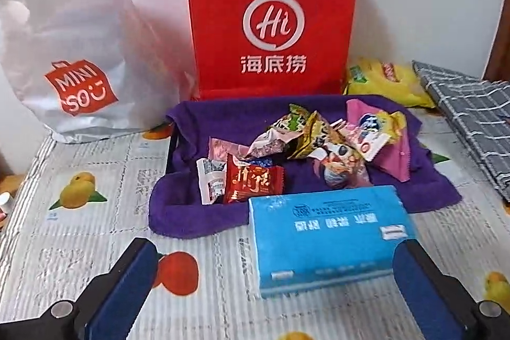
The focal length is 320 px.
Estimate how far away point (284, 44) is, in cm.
44.1
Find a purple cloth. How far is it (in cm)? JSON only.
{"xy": [177, 212], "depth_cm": 32.2}
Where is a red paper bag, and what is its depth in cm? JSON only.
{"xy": [270, 4], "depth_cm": 39.9}
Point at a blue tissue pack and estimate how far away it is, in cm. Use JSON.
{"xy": [314, 240], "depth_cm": 27.5}
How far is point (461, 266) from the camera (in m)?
0.313
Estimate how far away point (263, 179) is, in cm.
34.9
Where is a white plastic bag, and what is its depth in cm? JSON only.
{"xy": [78, 54], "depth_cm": 33.7}
